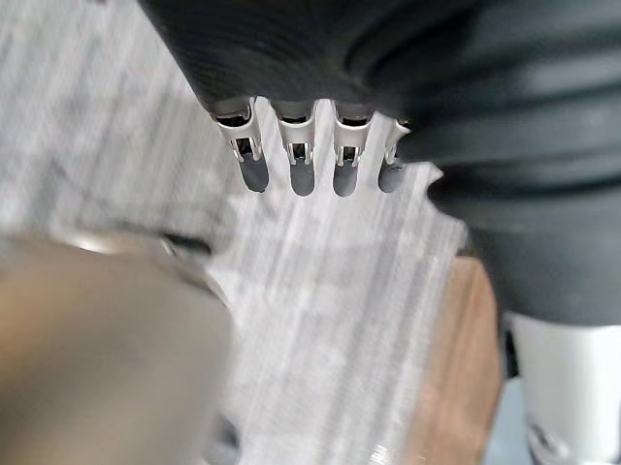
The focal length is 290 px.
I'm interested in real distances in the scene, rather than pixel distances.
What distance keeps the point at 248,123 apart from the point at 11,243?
16.0 cm

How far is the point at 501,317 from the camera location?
2.94 inches

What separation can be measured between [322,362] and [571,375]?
58.7cm

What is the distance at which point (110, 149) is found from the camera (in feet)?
1.572

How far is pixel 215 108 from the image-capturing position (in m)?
0.100

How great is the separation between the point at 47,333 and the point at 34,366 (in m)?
0.016

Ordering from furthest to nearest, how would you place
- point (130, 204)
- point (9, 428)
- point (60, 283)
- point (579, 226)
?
point (130, 204) → point (60, 283) → point (9, 428) → point (579, 226)

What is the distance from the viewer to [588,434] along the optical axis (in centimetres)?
6.6

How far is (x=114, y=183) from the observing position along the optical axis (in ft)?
1.584

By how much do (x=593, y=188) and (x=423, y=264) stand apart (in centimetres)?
63.0

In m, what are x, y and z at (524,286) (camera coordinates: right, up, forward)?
(0.043, -0.009, 0.061)

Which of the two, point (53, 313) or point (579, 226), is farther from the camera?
point (53, 313)

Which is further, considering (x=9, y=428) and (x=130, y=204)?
(x=130, y=204)

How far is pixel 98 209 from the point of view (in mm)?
478

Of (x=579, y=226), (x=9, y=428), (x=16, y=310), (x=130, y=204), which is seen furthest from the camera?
(x=130, y=204)

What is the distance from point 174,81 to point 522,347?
1.961ft

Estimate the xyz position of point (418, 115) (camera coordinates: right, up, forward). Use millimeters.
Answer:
(20, 25, 59)

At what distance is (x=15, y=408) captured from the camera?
10.9 cm

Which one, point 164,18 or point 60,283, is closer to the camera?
point 164,18

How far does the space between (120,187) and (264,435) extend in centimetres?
53.1

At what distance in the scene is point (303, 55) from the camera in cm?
6.4

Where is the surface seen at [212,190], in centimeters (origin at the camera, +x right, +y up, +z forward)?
(-19.2, 9.2, 52.2)

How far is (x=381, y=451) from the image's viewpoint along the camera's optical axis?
0.654 meters
